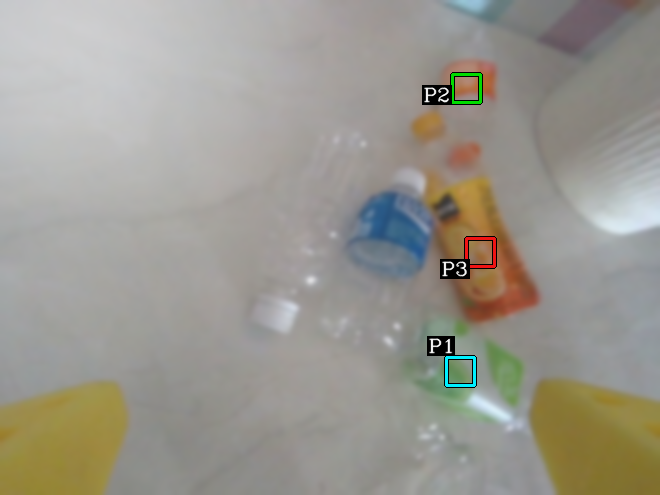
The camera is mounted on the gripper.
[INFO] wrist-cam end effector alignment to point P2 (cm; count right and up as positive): (14.9, 3.9)
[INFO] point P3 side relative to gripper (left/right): right
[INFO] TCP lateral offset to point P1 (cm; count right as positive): 9.9
